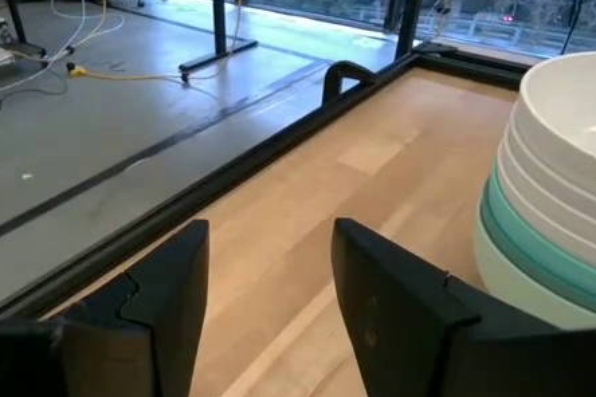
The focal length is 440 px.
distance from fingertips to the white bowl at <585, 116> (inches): 11.5
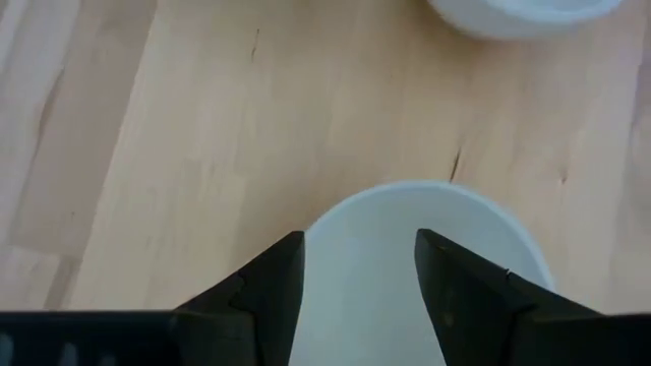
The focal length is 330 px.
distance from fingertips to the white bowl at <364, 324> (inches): 5.7
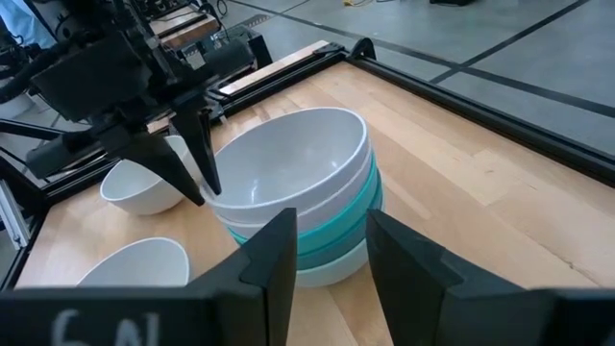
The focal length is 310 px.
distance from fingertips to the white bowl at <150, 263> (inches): 12.7
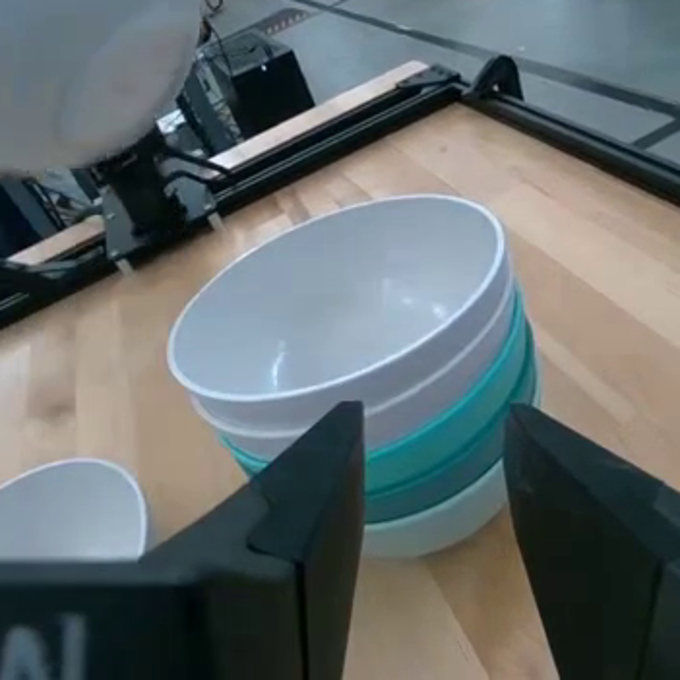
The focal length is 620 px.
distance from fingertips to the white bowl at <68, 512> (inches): 12.7
